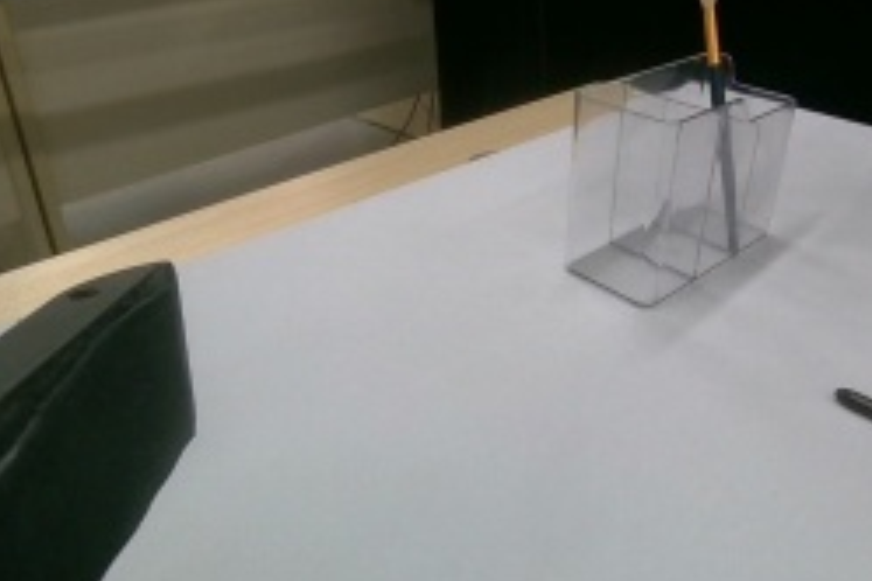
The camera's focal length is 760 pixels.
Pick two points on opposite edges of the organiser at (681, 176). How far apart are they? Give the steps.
Physical size ≈ 11.7 cm
Edges: (610, 82), (728, 256)
Size in pixels = sqrt((728 - 610)^2 + (256 - 82)^2) = 210 px
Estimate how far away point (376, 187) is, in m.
0.564
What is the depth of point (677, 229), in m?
0.378
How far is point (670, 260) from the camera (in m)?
0.386
